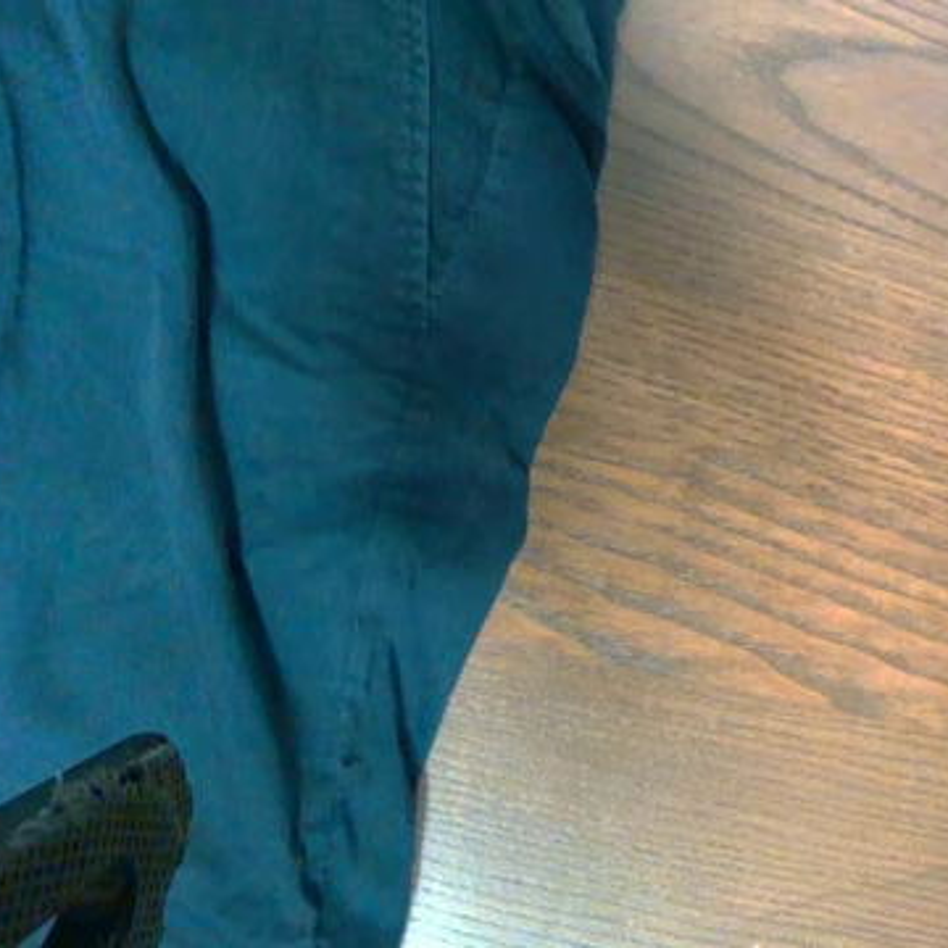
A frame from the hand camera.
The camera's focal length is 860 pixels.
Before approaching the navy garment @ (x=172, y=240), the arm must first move 5 in to the left and 1 in up.
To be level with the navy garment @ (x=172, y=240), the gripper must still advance 7 in.
